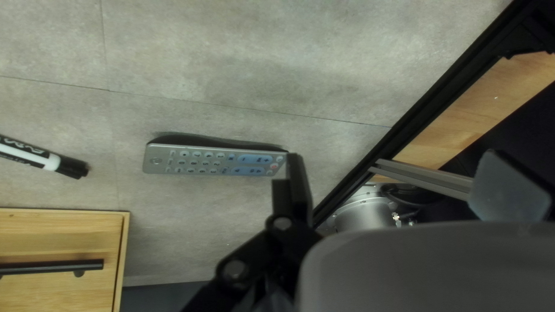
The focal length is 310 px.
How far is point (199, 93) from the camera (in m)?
0.278
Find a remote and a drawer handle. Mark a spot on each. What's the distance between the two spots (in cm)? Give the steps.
Remote: pixel (180, 154), depth ≈ 30.3 cm
Drawer handle: pixel (76, 265), depth ≈ 34.7 cm
Gap across the image ≈ 17.9 cm
Depth gap = 34.7 - 30.3 = 4.4 cm
Total distance = √(gap across the image² + depth gap²) = √(17.9² + 4.4²) = 18.4 cm
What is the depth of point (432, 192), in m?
0.477
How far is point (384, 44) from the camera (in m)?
0.266
